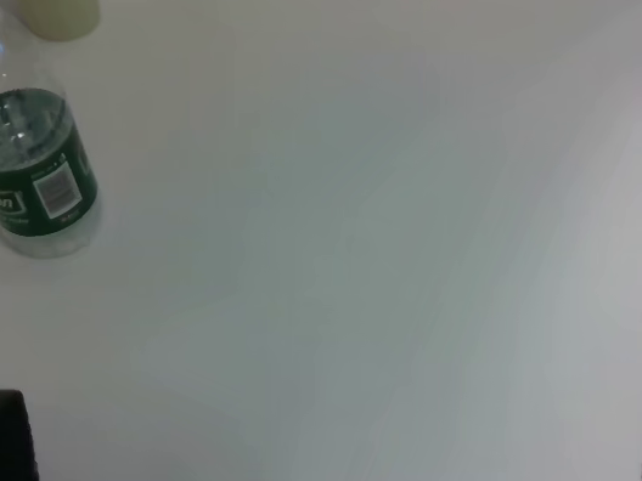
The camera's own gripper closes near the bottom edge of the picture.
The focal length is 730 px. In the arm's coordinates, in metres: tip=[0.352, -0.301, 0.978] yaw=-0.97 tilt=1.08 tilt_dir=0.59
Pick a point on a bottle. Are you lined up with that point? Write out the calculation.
Bottle: pixel (26, 157)
Spot straight below the gripper: below the picture
Gap right in the picture ~ -0.149 m
Gap up in the picture ~ 0.225 m
Picture right, in the arm's axes = (cos(yaw), sin(yaw)) = (cos(-0.97), sin(-0.97)) = (0.565, -0.825)
Picture up, in the arm's axes = (-sin(yaw), cos(yaw)) = (0.825, 0.565)
Move = gap right * picture right + gap up * picture up = -0.149 * (0.565, -0.825) + 0.225 * (0.825, 0.565) = (0.101, 0.250) m
New position = tip + move = (0.352, -0.301) + (0.101, 0.250) = (0.453, -0.051) m
Length of the move = sqrt(0.101**2 + 0.250**2) = 0.270 m
Lined up (within 0.02 m)? 0.270 >= 0.02, so no
